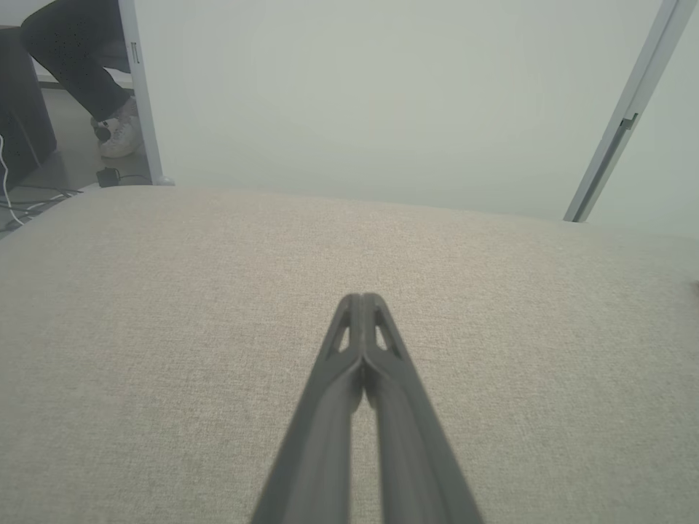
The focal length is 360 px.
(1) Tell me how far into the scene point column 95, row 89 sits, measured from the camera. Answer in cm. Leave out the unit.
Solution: 152.2
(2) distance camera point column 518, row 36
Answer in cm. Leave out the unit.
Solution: 67.0
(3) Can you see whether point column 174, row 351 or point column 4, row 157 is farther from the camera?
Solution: point column 4, row 157
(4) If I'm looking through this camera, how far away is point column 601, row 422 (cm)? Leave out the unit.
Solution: 24.0
